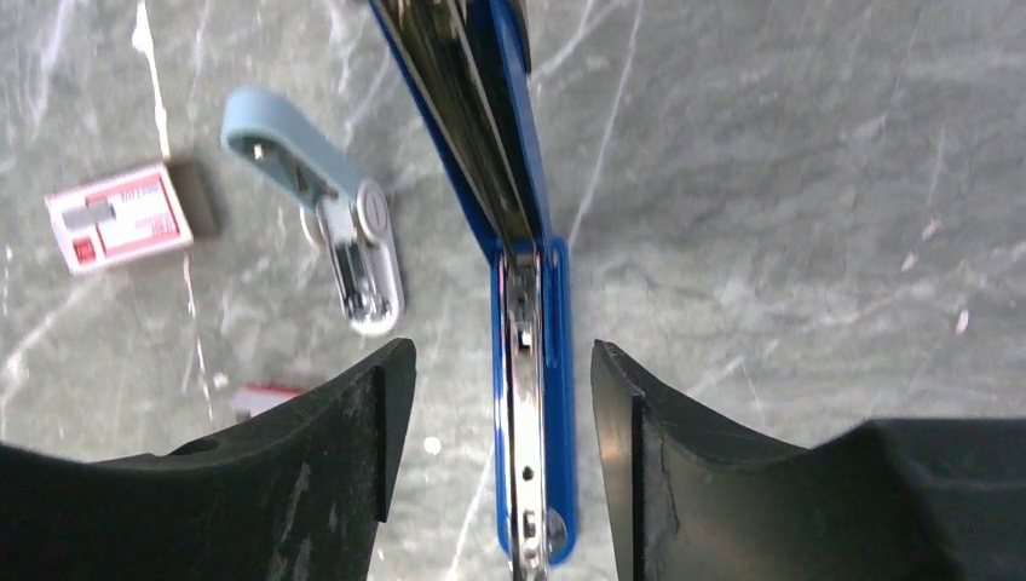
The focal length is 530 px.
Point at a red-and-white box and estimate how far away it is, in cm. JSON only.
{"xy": [119, 223], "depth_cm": 23.5}
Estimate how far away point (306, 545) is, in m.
0.078
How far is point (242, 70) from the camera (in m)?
0.230
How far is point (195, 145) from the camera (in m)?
0.240
